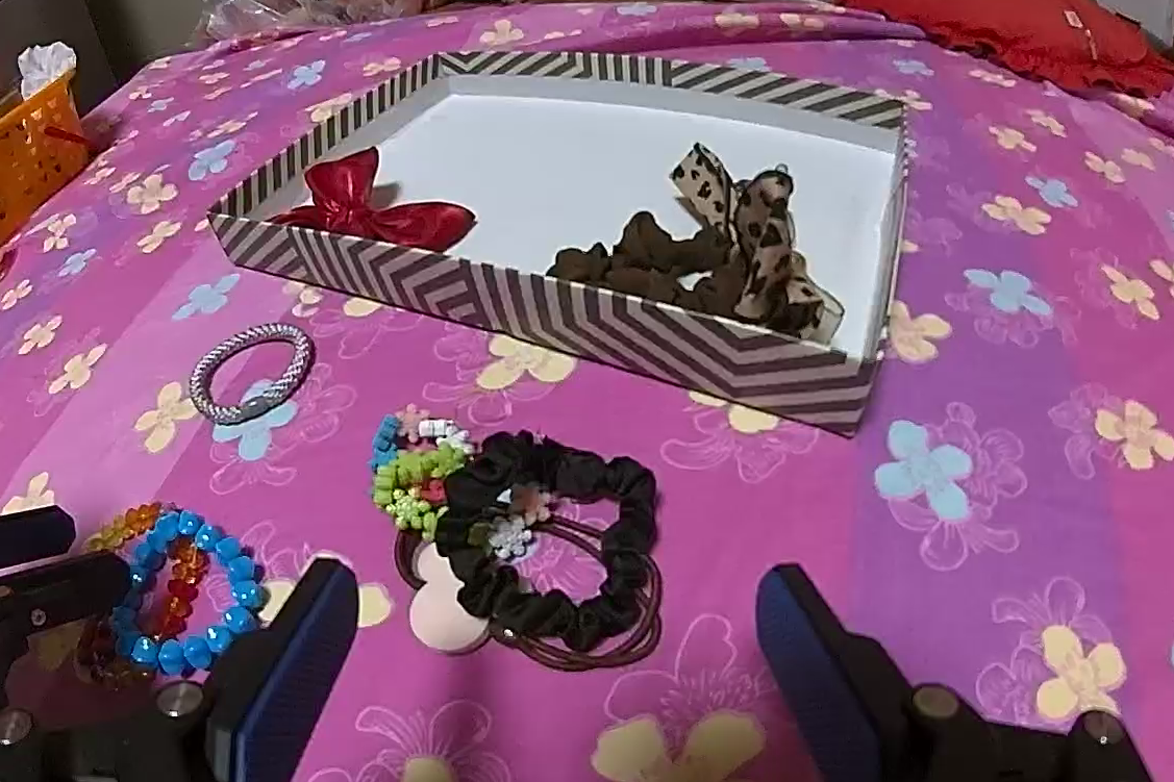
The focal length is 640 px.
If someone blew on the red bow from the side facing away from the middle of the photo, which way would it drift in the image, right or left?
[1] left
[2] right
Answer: [2]
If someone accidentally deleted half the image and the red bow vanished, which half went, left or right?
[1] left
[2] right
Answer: [1]
